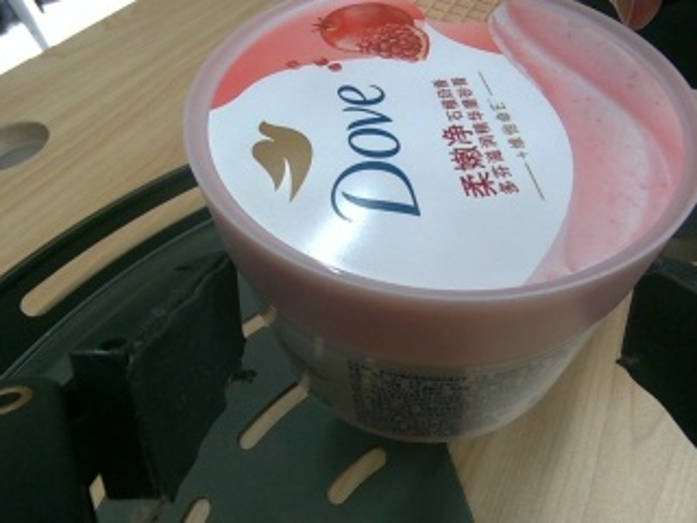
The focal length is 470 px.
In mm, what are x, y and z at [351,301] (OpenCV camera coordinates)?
(1, 5, 62)

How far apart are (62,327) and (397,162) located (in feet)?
0.69

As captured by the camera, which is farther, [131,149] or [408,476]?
[131,149]

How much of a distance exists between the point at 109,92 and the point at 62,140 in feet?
0.18

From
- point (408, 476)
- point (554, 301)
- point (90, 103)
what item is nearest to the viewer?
point (554, 301)

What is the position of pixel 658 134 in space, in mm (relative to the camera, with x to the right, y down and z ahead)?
(50, -21, 72)

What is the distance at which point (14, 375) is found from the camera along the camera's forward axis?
21.5cm

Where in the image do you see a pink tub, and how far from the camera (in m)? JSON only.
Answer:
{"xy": [441, 208], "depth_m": 0.066}

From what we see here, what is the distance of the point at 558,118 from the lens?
0.08m

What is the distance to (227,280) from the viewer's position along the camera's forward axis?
8.9 cm

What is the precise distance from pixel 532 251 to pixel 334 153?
0.108 feet

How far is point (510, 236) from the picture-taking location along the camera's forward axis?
2.47 inches

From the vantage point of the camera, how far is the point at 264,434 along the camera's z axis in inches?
7.33

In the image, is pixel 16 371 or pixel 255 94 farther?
pixel 16 371

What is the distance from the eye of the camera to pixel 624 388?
0.18 m

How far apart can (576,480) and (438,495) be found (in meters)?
0.05

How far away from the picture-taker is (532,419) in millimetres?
177

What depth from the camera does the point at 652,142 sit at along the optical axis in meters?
0.07
